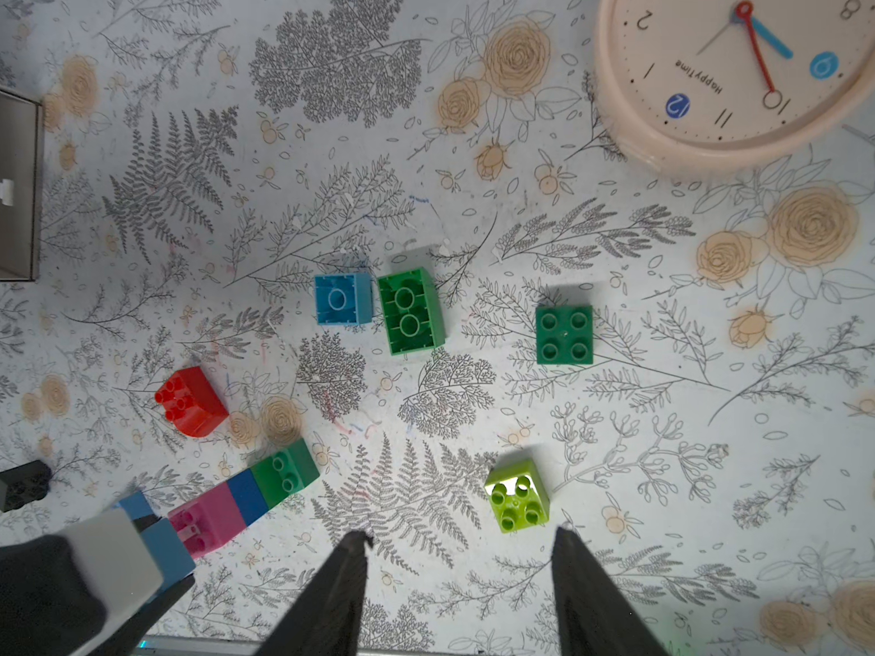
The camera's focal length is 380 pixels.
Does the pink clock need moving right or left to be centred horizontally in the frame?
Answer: left
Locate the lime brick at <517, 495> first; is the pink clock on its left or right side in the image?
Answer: right
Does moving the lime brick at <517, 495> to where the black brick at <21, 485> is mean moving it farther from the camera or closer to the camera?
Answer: farther
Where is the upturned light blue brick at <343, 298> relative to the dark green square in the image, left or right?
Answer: left
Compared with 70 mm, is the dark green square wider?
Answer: nope
